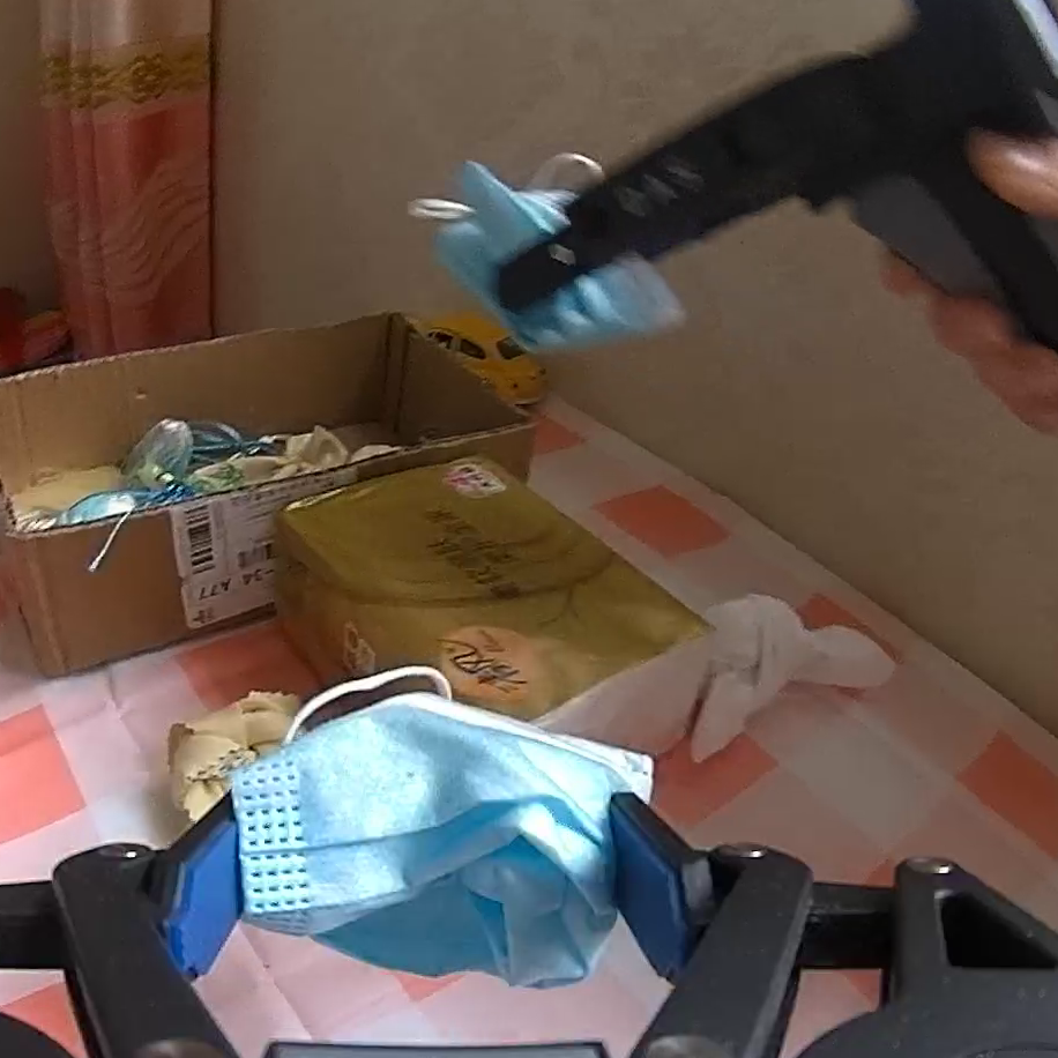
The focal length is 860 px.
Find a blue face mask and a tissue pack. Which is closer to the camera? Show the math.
Blue face mask: pixel (422, 832), depth: about 12.8 cm
Tissue pack: pixel (447, 566), depth: about 28.4 cm
Depths: 12.8 < 28.4
Closer: blue face mask
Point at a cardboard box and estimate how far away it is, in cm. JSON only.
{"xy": [191, 566], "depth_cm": 31.2}
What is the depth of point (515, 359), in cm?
51.9
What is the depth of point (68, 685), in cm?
31.0
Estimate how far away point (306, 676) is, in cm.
32.5
